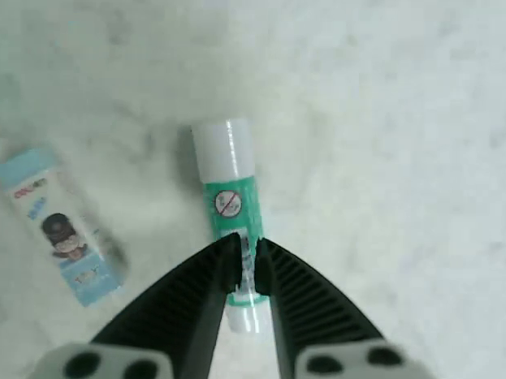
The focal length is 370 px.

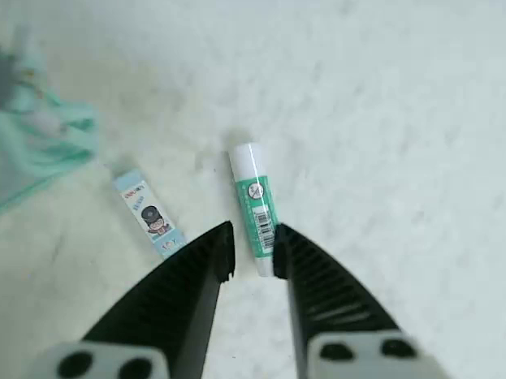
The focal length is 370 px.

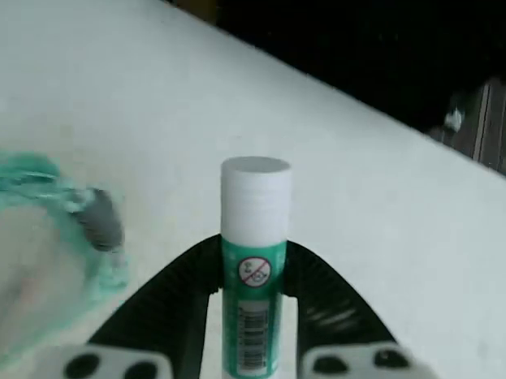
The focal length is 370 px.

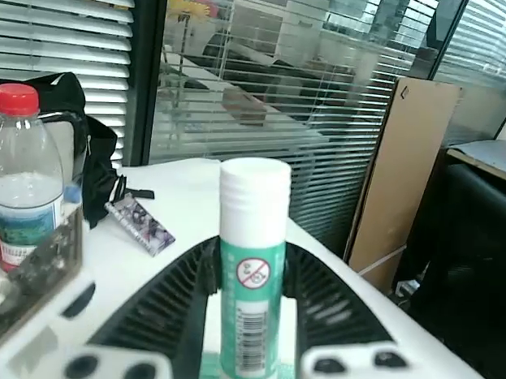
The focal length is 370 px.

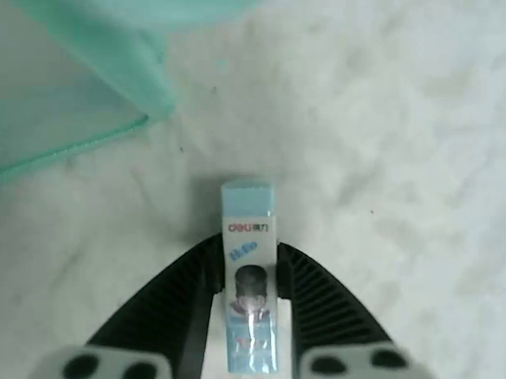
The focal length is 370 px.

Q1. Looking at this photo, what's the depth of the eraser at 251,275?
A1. The distance from the camera to the eraser at 251,275 is 5.0 inches.

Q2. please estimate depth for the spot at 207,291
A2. By my estimate, the spot at 207,291 is 4.6 inches from the camera.

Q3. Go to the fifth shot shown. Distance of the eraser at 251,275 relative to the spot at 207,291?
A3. The Euclidean distance from the spot at 207,291 to the eraser at 251,275 measures 0.7 inches.

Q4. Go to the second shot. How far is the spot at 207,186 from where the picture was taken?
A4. Measured from the camera, the spot at 207,186 is 9.2 inches away.

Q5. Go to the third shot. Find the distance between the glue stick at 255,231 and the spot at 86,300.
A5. The direct distance between the glue stick at 255,231 and the spot at 86,300 works out to 9.8 inches.

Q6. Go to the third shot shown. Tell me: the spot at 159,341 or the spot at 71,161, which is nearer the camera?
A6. In the depth comparison of the spot at 159,341 and the spot at 71,161, the closer one is the spot at 159,341.

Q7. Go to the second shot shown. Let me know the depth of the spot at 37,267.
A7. By my estimate, the spot at 37,267 is 8.9 inches from the camera.

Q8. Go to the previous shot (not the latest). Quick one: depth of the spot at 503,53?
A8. The distance between the lens and the spot at 503,53 is 48.7 inches.

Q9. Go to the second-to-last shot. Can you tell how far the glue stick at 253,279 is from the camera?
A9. The glue stick at 253,279 appears at a camera distance of 4.9 inches.

